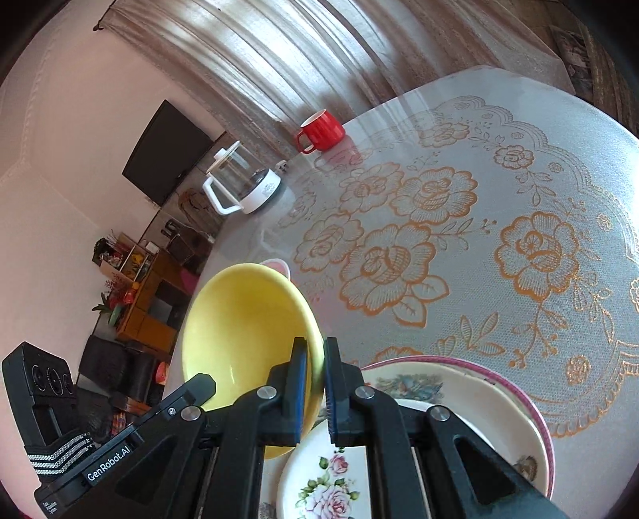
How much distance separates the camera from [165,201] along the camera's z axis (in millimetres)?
2094

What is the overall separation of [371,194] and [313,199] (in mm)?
138

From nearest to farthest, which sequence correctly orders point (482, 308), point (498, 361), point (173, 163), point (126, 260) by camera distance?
point (498, 361)
point (482, 308)
point (173, 163)
point (126, 260)

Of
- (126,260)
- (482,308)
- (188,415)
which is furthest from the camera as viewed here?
(126,260)

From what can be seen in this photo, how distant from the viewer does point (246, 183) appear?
55.8cm

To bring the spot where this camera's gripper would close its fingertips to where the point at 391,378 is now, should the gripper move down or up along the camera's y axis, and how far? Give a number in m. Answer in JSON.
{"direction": "down", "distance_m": 0.027}

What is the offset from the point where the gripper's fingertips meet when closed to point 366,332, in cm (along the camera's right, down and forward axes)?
(4.7, 1.3, 9.2)

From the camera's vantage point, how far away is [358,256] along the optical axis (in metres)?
0.284

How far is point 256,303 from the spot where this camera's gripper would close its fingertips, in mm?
56

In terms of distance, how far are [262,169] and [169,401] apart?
56.6cm

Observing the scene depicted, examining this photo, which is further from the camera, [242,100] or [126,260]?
[126,260]

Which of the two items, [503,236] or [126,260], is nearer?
[503,236]

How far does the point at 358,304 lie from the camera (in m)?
0.245

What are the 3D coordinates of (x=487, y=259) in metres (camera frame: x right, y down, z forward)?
(0.152, -0.017, 0.177)

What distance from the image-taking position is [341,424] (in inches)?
2.55

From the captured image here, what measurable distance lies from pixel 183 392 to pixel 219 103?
6.297 ft

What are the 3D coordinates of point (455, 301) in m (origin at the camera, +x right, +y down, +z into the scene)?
(0.118, 0.019, 0.180)

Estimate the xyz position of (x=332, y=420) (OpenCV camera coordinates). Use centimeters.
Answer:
(0.6, 4.4, 6.6)

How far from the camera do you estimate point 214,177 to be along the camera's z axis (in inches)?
20.64

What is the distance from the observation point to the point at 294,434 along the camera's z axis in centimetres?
6.3

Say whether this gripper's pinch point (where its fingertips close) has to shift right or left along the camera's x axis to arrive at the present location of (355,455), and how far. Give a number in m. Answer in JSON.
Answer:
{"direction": "right", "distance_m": 0.029}

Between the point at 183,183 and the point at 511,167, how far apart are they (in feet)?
7.933

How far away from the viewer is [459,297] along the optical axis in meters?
0.179

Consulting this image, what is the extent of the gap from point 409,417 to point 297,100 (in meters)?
1.811

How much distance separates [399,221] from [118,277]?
3.215 metres

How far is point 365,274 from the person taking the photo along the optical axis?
0.856ft

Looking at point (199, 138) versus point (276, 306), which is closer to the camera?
point (276, 306)
